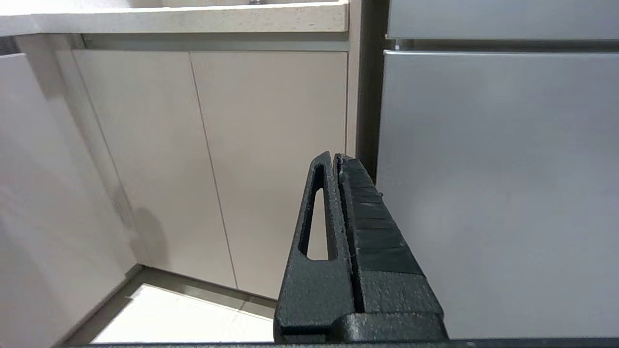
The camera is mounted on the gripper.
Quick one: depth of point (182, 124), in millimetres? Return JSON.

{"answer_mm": 692}

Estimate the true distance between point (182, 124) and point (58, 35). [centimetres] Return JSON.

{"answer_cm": 34.7}

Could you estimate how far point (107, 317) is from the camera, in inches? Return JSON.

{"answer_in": 37.9}

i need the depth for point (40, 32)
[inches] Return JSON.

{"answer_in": 26.2}

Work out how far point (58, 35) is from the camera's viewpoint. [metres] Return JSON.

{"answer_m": 0.696}

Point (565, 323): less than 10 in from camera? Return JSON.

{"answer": false}

